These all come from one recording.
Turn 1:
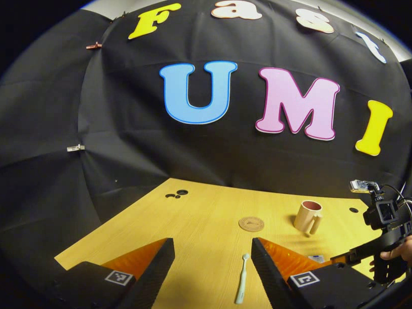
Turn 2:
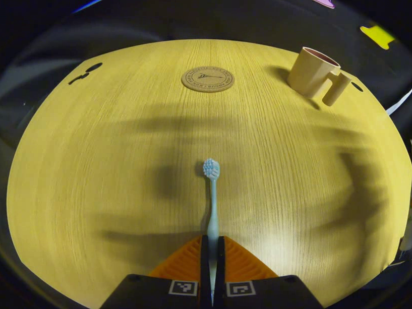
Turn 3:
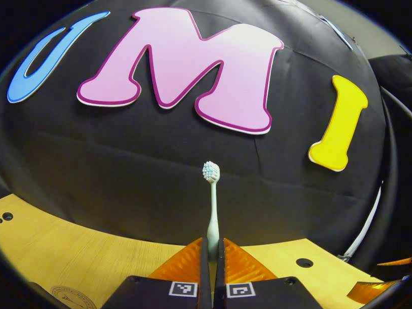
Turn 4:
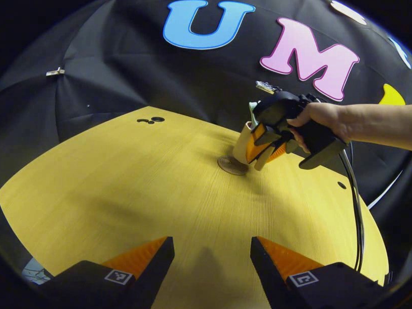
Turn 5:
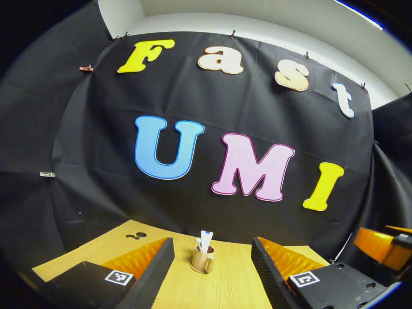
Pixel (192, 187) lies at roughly 29.0 inches from the camera.
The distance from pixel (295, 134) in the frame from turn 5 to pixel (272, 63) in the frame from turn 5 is 20.2 inches.
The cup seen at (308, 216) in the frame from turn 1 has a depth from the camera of 15.9 inches.
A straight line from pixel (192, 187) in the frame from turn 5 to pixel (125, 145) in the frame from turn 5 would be 16.0 inches long.
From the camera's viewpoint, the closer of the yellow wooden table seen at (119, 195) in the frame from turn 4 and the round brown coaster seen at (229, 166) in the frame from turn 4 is the yellow wooden table.
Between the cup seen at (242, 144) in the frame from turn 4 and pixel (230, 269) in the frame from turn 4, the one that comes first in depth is pixel (230, 269) in the frame from turn 4.
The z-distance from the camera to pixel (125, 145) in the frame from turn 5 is 29.0 inches.
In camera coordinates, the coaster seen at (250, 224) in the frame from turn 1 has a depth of 18.5 inches.
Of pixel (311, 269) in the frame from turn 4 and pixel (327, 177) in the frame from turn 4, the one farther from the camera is pixel (327, 177) in the frame from turn 4.
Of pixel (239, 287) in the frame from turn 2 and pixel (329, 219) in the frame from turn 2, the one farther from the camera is pixel (329, 219) in the frame from turn 2.
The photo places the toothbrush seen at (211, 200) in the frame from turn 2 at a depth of 5.8 inches.
